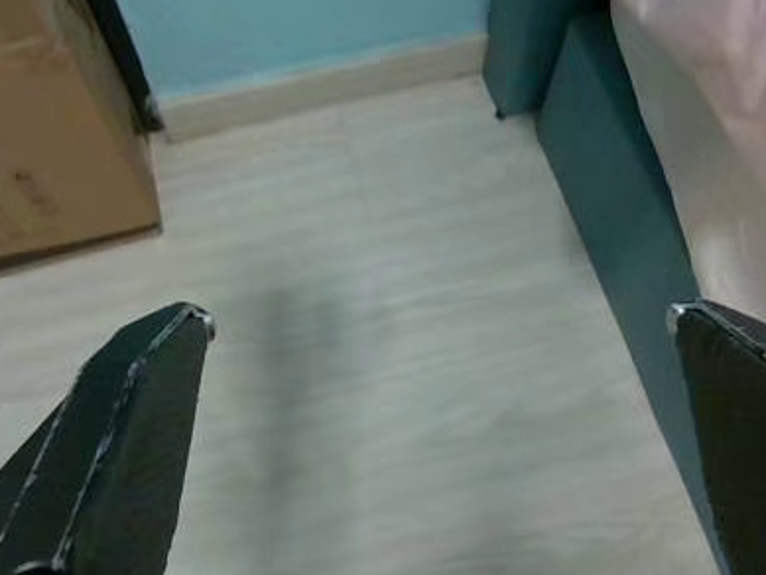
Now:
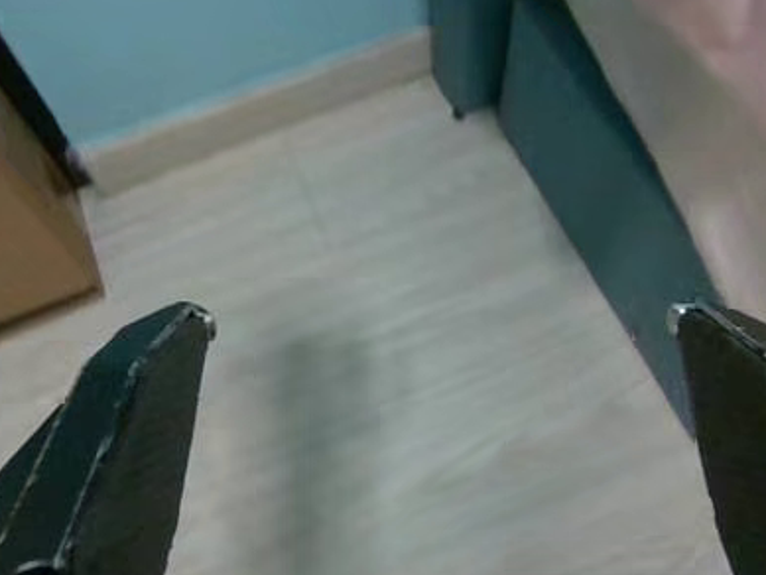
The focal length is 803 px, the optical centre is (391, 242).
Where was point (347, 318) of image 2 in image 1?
[376, 283]
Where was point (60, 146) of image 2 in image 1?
[142, 93]
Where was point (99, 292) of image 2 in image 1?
[158, 229]
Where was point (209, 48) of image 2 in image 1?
[289, 25]
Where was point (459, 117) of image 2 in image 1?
[501, 117]
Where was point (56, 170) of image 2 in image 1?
[135, 114]
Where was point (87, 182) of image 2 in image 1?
[159, 128]
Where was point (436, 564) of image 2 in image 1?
[426, 506]
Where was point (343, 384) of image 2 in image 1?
[366, 342]
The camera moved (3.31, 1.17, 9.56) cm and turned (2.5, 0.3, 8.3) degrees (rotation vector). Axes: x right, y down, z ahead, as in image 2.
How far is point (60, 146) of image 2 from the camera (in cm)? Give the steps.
Match in image 1: (142, 93)
Lens distortion: small
With the camera's turn undone = (142, 93) rotated by (-2.5, -0.3, -8.3) degrees = (123, 166)
Shift in x = 123 - 60 = 63 px
Pixels from centre = 123 - 391 = -268 px
Depth = (focal length * move right - pixels from centre * move ahead) / shift = (803 * 3.31 - (-268) * 9.56) / 63 = (2657.93 - (-2562.08)) / 63 = 5220.01 / 63 = 82.9 cm
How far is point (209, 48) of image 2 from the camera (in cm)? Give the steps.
Match in image 1: (289, 25)
Lens distortion: small
With the camera's turn undone = (289, 25) rotated by (-2.5, -0.3, -8.3) degrees = (258, 79)
Shift in x = 258 - 209 = 49 px
Pixels from centre = 258 - 391 = -133 px
Depth = (focal length * move right - pixels from centre * move ahead) / shift = (803 * 3.31 - (-133) * 9.56) / 49 = (2657.93 - (-1271.48)) / 49 = 3929.41 / 49 = 80.2 cm
